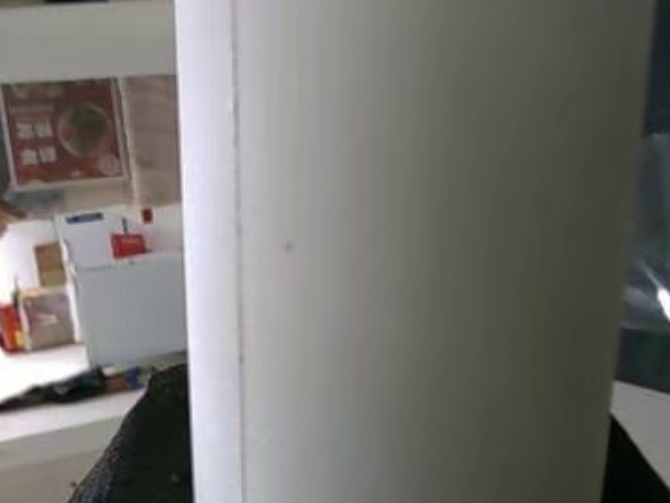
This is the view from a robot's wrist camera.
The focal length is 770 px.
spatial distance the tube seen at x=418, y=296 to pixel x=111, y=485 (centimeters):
3.2
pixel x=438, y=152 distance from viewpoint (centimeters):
5.4
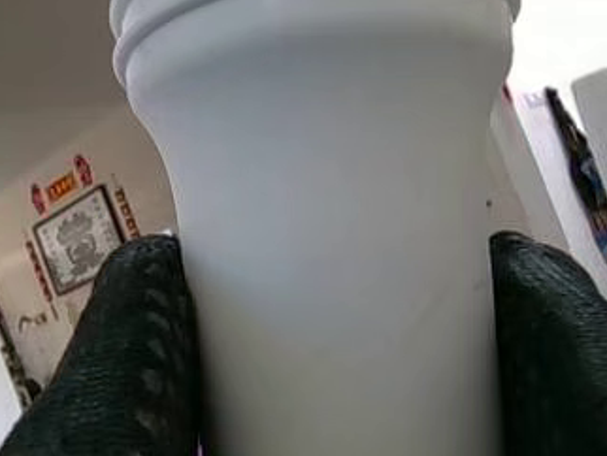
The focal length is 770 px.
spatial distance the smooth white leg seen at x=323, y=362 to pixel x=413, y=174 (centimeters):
2.0
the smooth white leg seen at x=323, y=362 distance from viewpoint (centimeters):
7.4
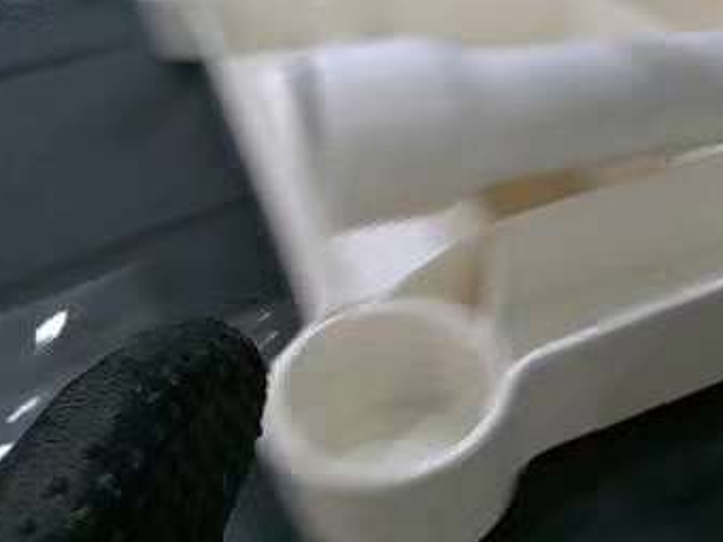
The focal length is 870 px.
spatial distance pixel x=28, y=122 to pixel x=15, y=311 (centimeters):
17.4
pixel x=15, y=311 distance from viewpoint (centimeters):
33.6
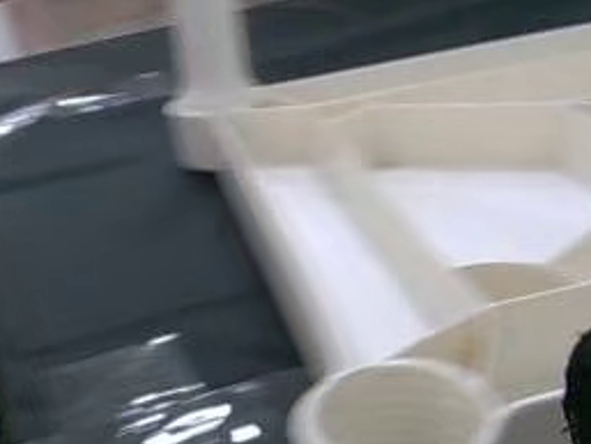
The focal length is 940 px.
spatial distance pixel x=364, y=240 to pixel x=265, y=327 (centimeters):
7.0
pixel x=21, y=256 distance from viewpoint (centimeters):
50.9
